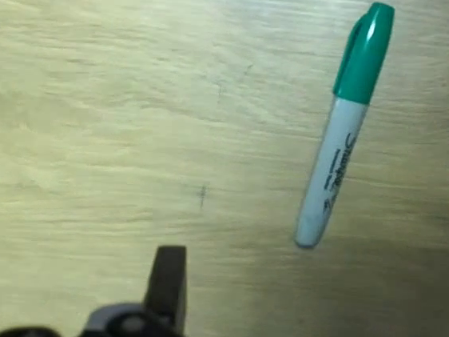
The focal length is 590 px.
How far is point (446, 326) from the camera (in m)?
0.36
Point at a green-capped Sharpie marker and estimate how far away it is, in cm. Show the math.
Position in the image: (371, 33)
Opposite edges: (300, 246), (381, 3)
Size in the image = √((381 - 300)² + (246 - 3)²) = 256 px
True size ≈ 14.4 cm
Depth = focal length × true size / size in the image = 590 × 14.4 / 256 = 33.2 cm
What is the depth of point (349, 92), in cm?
31.8
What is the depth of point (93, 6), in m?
0.34
